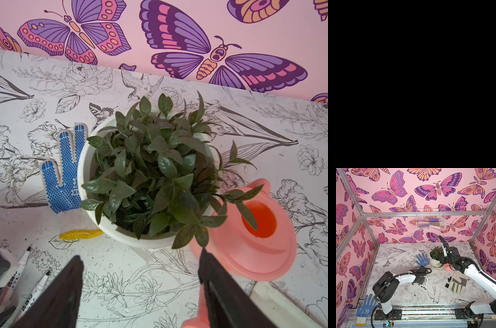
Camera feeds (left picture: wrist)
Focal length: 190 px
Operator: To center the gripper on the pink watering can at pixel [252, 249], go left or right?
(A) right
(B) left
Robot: (A)
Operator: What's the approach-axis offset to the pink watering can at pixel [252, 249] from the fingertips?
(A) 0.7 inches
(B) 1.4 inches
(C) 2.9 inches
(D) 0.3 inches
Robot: (C)
